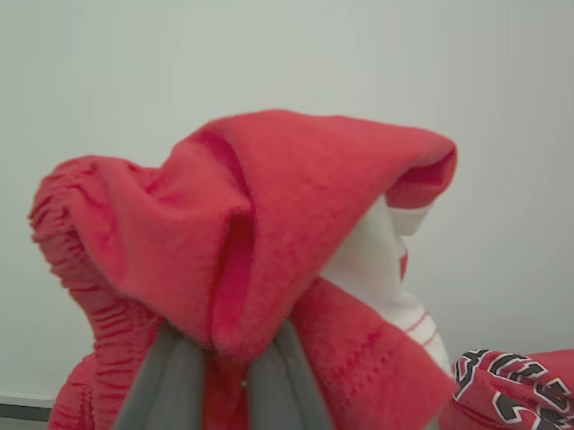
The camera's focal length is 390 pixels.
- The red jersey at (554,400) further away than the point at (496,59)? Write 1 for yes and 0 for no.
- 0
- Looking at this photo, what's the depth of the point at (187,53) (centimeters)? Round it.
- 60 cm.
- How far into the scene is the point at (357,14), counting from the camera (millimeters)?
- 581 mm.
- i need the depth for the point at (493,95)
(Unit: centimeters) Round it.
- 61 cm.
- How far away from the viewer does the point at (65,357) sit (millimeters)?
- 751 mm.
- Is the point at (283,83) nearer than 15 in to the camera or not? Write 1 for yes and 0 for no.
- 0
